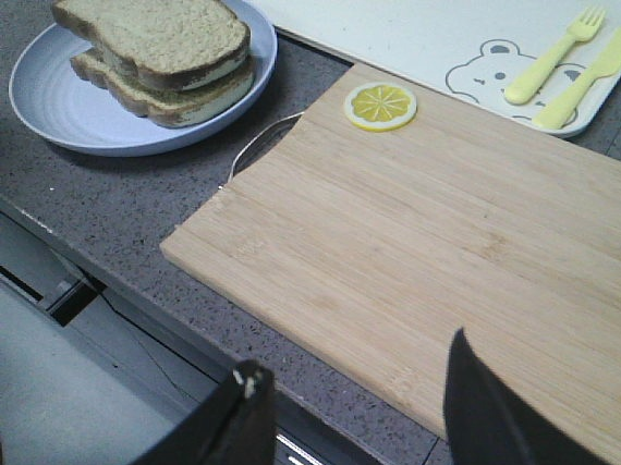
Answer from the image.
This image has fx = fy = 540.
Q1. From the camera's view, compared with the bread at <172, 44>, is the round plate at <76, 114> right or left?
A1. left

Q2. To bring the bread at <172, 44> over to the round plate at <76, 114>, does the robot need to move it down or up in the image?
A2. down

